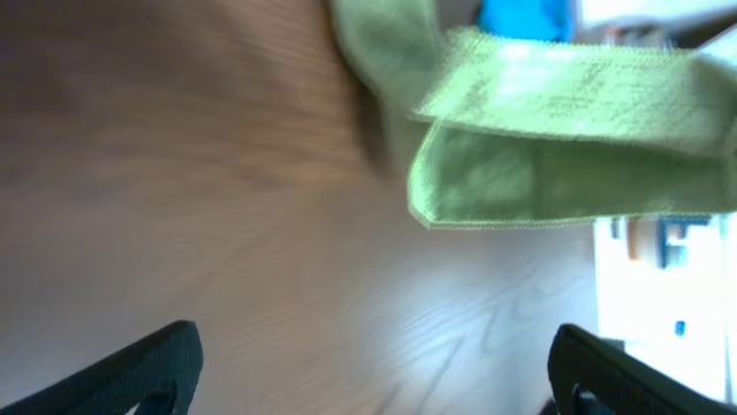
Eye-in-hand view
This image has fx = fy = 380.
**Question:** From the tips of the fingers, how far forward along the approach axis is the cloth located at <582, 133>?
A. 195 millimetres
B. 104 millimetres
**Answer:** B

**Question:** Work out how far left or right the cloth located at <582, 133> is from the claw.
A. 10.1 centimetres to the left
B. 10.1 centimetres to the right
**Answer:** B

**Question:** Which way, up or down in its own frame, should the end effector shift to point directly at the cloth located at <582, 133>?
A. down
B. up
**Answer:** B

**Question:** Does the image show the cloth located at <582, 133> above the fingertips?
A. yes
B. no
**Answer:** A

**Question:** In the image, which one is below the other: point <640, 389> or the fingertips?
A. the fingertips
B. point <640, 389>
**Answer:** B

